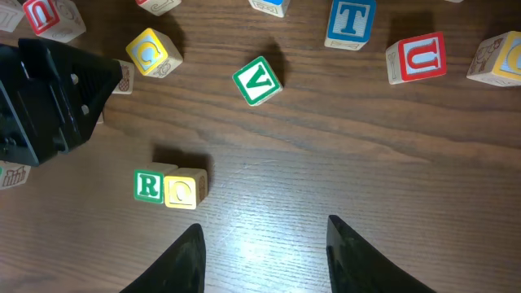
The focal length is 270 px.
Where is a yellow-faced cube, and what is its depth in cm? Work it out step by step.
Position in the image: (152, 51)
Opposite edges: (136, 68), (171, 40)
Size in the image = √((171 - 136)² + (68 - 40)²) = 45 px
Actual size ≈ 4.0 cm
Depth = focal length · actual size / size in the image = 270 · 4.0 / 45 = 24.0 cm
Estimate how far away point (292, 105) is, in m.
0.239
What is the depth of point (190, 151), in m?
0.263
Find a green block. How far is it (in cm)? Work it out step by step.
Position in the image: (259, 85)
Opposite edges: (246, 65), (268, 99)
Size in the image = √((268 - 246)² + (99 - 65)²) = 40 px
Actual size ≈ 3.2 cm
Depth = focal length · actual size / size in the image = 270 · 3.2 / 40 = 21.6 cm
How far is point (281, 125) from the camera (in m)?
0.243
